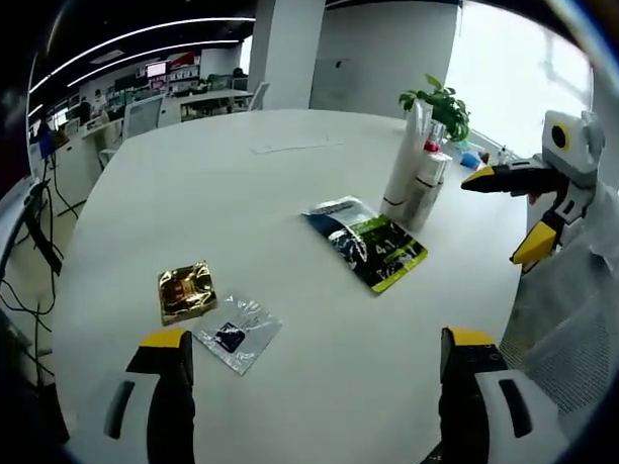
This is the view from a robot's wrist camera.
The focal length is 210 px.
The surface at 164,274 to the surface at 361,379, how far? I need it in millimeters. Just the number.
227
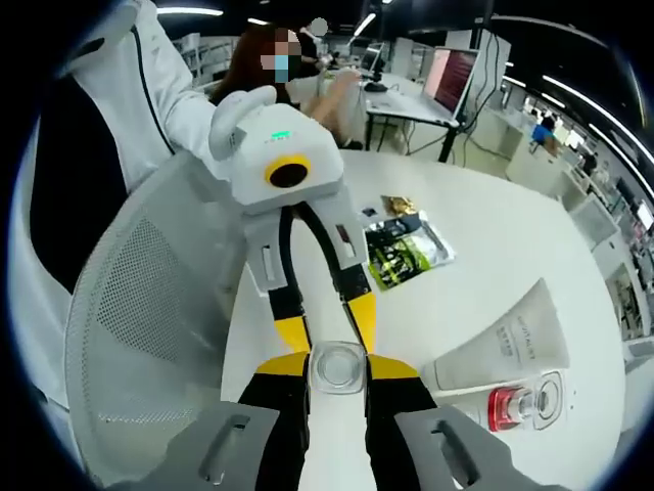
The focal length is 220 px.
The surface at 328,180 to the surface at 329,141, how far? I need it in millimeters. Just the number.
31
